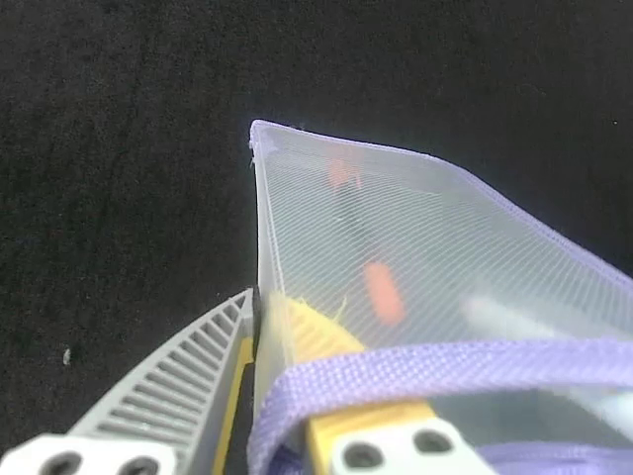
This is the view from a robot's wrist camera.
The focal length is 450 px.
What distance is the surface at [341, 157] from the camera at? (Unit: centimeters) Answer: 26.9 cm
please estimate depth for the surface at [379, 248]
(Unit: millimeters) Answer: 227 mm
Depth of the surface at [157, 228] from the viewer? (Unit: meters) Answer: 0.251 m
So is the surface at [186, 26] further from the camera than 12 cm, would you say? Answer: yes
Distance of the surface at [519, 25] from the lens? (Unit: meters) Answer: 0.305 m
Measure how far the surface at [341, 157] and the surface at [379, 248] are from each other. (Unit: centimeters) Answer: 7.0 cm
